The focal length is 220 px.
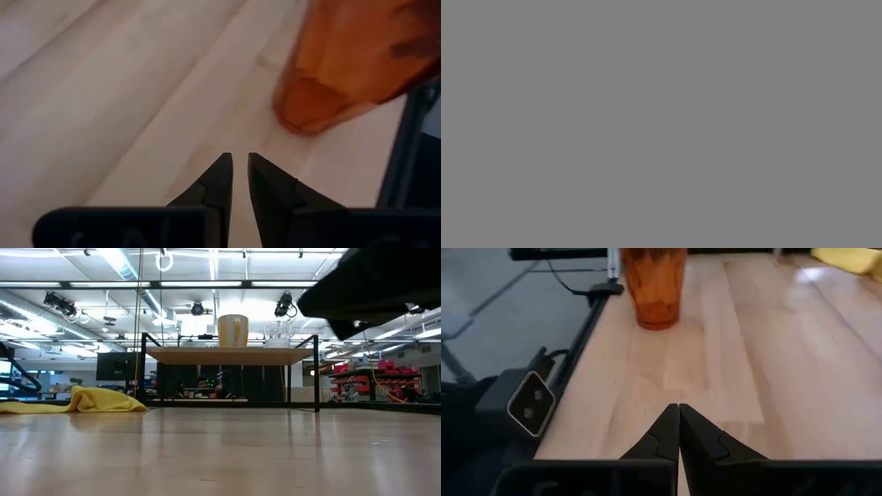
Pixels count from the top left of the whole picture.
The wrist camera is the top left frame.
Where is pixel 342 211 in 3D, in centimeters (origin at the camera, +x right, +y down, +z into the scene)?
(2.1, 1.5, 3.9)

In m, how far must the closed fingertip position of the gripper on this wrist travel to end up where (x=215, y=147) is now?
0.088

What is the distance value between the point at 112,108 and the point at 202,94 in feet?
0.274

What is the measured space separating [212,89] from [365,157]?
156mm

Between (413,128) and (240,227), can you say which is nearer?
(240,227)

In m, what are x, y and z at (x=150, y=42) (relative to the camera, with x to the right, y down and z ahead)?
(-0.075, -0.088, 0.233)

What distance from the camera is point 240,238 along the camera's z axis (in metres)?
0.171

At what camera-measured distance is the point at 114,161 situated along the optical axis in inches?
7.30

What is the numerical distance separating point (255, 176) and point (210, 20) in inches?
8.47

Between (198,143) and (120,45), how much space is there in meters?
0.133

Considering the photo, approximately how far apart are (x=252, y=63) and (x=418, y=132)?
17.8cm

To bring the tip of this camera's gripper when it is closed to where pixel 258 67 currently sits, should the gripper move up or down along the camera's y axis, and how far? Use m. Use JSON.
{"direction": "up", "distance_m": 0.081}

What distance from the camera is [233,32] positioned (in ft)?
0.806

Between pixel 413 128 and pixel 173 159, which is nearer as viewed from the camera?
pixel 173 159

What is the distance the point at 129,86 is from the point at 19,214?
0.429ft

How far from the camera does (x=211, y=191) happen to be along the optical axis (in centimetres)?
6.7

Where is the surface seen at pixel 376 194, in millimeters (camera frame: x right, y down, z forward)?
(134, 59, 192)

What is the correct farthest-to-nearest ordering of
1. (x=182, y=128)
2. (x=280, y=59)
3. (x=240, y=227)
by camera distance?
(x=280, y=59) > (x=182, y=128) > (x=240, y=227)

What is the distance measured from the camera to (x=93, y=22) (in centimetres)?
23.7

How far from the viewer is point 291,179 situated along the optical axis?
0.249 ft

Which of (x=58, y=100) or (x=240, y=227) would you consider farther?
(x=58, y=100)

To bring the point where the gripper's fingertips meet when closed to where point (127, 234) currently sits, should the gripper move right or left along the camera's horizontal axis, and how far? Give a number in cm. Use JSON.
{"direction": "left", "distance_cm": 2.5}

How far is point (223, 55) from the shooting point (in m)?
0.234

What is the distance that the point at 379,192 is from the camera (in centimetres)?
19.3

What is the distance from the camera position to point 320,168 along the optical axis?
0.196 metres

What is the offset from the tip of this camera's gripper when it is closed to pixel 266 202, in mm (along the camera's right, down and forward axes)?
(5, 7, -32)

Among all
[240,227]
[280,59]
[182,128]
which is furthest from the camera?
[280,59]
